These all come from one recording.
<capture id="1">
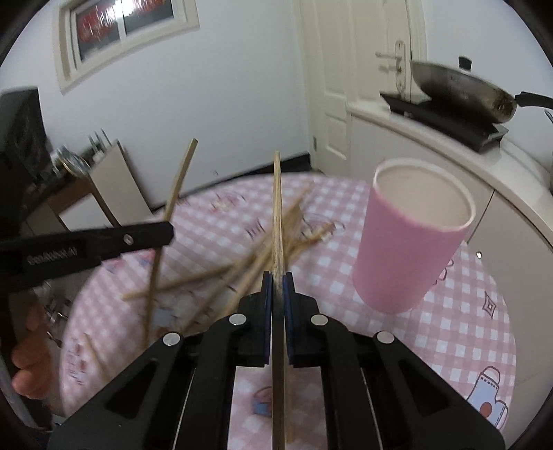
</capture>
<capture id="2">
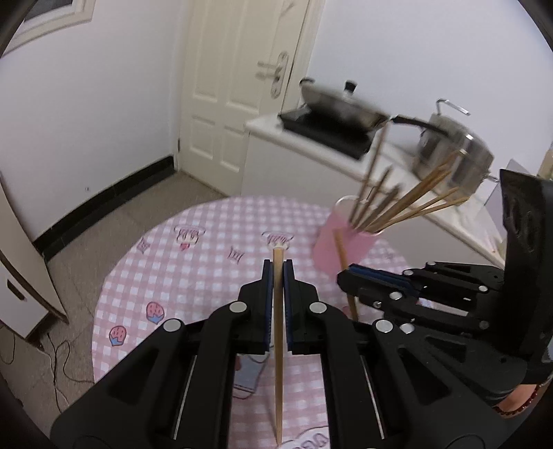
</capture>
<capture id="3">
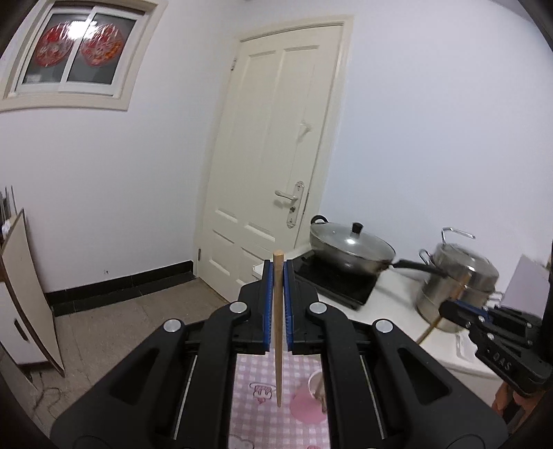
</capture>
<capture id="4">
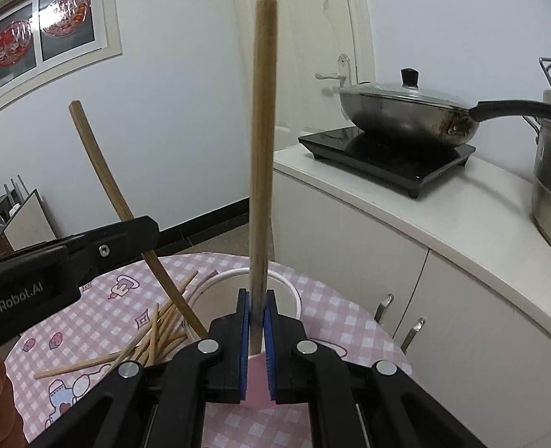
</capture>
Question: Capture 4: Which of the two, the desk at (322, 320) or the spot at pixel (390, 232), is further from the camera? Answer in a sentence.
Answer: Measured from the camera, the farther of the desk at (322, 320) and the spot at pixel (390, 232) is the spot at pixel (390, 232).

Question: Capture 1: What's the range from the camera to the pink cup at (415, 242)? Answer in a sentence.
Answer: In camera coordinates, the pink cup at (415, 242) has a depth of 103 millimetres.

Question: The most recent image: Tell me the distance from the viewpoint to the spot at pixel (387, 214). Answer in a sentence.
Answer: The range from the camera to the spot at pixel (387, 214) is 332 millimetres.

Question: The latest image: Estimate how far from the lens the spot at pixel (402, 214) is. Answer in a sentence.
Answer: The estimated depth of the spot at pixel (402, 214) from the camera is 321 millimetres.

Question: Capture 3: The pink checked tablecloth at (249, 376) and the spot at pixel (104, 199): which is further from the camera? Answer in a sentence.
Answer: Looking at the pink checked tablecloth at (249, 376) and the spot at pixel (104, 199), the one further back is the spot at pixel (104, 199).

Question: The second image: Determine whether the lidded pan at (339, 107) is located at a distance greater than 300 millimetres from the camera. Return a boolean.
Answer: true

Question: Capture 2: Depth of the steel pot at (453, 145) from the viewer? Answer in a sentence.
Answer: The steel pot at (453, 145) lies at roughly 451 millimetres from the camera.

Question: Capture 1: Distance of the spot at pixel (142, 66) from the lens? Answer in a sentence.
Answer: Seen from the camera, the spot at pixel (142, 66) lies at a depth of 865 millimetres.

